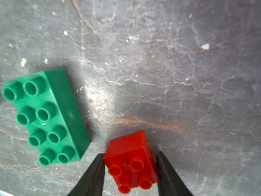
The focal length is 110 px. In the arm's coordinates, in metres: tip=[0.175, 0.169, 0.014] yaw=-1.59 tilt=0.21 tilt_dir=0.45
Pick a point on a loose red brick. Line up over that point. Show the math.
Loose red brick: pixel (130, 166)
Spot straight below the gripper: (130, 163)
Error right in the image: about 0.002 m
Error up in the image: about 0.013 m, ignoring height (the point only appears below the landing spot because of the viewpoint)
Image right, in the arm's axes = (cos(yaw), sin(yaw)) = (cos(-1.59), sin(-1.59)) = (-0.019, -1.000)
Image up, in the arm's axes = (-sin(yaw), cos(yaw)) = (1.000, -0.019)
Move = error right * image right + error up * image up = 0.002 * (-0.019, -1.000) + 0.013 * (1.000, -0.019) = (0.013, -0.002) m
Goal = tip + move = (0.175, 0.169) + (0.013, -0.002) = (0.188, 0.167) m
Distance to move = sqrt(0.013^2 + (-0.002)^2) = 0.013 m
Lined up before the move (within 0.02 m)? 0.013 < 0.02, so yes
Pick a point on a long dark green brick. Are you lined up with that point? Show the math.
Long dark green brick: pixel (47, 115)
Spot straight below the gripper: (130, 163)
Error right in the image: about -0.054 m
Error up in the image: about 0.044 m
Image right, in the arm's axes = (cos(yaw), sin(yaw)) = (cos(-1.59), sin(-1.59)) = (-0.019, -1.000)
Image up, in the arm's axes = (-sin(yaw), cos(yaw)) = (1.000, -0.019)
Move = error right * image right + error up * image up = -0.054 * (-0.019, -1.000) + 0.044 * (1.000, -0.019) = (0.045, 0.053) m
Goal = tip + move = (0.175, 0.169) + (0.045, 0.053) = (0.220, 0.222) m
Distance to move = sqrt(0.045^2 + 0.053^2) = 0.070 m
Lined up (within 0.02 m)? 0.070 >= 0.02, so no
